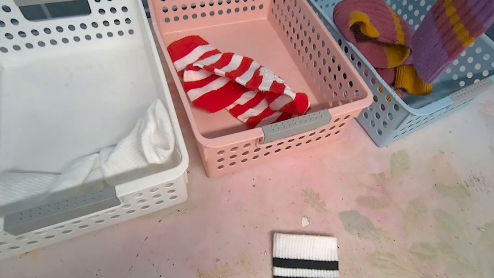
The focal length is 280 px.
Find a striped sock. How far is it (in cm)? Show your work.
Location: (226, 82)
Edge pixels: (225, 109), (247, 57)
Size in the image = sqrt((247 - 225)**2 + (109 - 57)**2) = 56 px
Real size ~ 7.4 cm
Distance = focal length * real size / size in the image = 280 * 7.4 / 56 = 37.0 cm
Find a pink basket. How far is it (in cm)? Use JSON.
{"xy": [259, 22], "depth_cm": 49.2}
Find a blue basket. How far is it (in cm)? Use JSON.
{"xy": [396, 116], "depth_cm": 34.0}
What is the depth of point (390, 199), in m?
0.354
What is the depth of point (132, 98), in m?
0.379
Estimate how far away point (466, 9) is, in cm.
28.9
